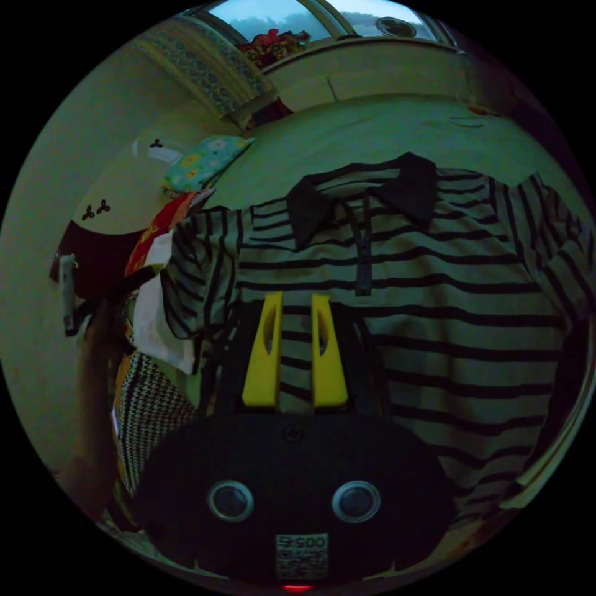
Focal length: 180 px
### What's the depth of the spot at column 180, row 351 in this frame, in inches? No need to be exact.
Depth: 15 in.

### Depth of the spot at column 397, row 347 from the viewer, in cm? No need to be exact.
I'd estimate 18 cm.

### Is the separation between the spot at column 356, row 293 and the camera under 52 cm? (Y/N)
Y

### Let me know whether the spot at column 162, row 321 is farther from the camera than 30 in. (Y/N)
N

